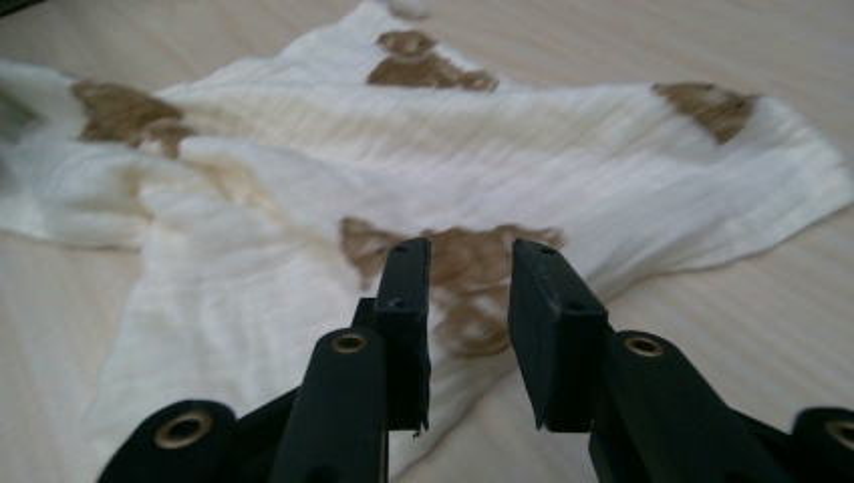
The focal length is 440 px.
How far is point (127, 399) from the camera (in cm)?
14.6
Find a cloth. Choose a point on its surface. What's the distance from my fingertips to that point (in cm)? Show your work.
Where the fingertips would meet: pixel (461, 266), depth ≈ 11.2 cm
Cloth: pixel (289, 166), depth ≈ 20.0 cm
Ahead = object depth - fingertip depth = 20.0 - 11.2 = 8.8 cm
Right of the fingertips ≈ -7.2 cm
Down from the fingertips ≈ -4.1 cm
Straight-line distance = sqrt(ahead^2 + right^2 + down^2) = sqrt(8.8^2 + (-7.2)^2 + (-4.1)^2) = 12.1 cm
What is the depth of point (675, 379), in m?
0.06
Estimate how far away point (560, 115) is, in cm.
19.4
